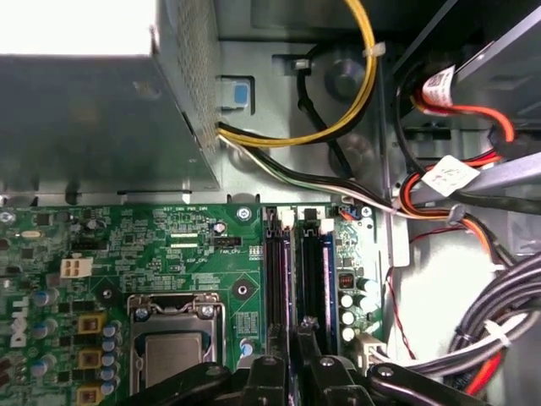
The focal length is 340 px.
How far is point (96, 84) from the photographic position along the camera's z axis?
2.57 inches

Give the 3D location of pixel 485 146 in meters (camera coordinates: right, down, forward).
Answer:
(0.141, -0.040, 0.217)

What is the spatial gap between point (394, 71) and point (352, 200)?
3.52 inches

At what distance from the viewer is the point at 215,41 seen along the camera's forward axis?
189 millimetres

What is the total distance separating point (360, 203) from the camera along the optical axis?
0.647ft

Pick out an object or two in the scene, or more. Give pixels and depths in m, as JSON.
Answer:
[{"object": "green motherboard", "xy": [170, 245], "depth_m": 0.192}]

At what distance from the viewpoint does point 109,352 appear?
0.18 metres

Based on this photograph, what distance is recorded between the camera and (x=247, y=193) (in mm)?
207

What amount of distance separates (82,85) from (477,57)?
14.7 centimetres

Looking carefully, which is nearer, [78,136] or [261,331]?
[78,136]

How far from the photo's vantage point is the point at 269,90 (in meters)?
0.22

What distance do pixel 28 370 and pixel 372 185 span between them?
0.731 ft

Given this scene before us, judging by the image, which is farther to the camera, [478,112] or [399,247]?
[399,247]

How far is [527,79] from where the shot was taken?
148 mm

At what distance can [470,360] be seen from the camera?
0.473ft

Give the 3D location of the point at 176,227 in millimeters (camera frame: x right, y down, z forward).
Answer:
(-54, 11, 193)

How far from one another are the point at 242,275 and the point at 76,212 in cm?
10.1

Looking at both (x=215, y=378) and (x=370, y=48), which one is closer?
(x=215, y=378)
